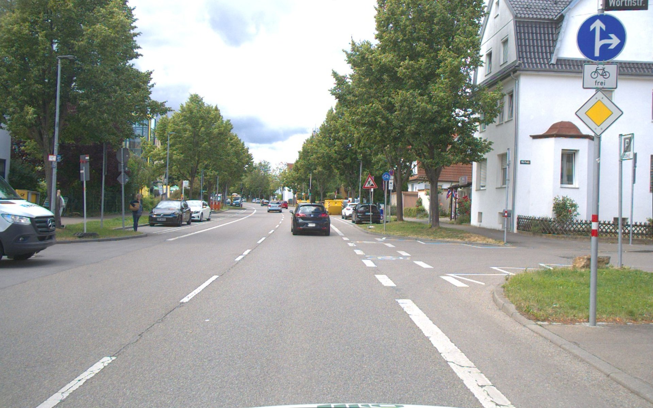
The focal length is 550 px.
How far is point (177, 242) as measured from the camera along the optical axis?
1974cm

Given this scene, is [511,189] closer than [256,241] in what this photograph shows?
No

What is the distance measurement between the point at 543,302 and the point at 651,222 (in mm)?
20196

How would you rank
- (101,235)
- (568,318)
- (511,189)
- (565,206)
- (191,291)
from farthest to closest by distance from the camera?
(511,189) → (565,206) → (101,235) → (191,291) → (568,318)

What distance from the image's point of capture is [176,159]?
45.7 meters

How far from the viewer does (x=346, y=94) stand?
2721 cm

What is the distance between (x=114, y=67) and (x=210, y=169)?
39169 millimetres

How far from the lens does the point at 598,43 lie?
22.8 feet

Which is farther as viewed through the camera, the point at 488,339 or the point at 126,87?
the point at 126,87

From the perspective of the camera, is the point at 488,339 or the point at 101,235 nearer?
the point at 488,339

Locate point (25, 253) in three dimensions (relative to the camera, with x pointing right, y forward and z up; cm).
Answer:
(-667, 1196, -110)

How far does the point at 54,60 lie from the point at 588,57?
57.0 ft

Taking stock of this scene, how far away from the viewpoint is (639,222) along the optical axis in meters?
26.8

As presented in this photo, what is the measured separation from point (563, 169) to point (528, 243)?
6054mm

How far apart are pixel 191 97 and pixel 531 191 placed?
33.0 m

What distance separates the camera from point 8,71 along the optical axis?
748 inches

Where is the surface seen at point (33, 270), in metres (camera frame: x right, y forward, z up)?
(-6.31, 11.60, -1.41)

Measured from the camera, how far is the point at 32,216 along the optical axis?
1214 cm

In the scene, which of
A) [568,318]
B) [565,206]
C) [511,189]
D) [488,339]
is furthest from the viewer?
[511,189]

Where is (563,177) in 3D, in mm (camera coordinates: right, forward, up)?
(11195, 26525, 1077)

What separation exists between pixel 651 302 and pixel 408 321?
399cm

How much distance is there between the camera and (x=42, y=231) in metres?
12.6

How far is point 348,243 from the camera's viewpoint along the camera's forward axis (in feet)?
67.2
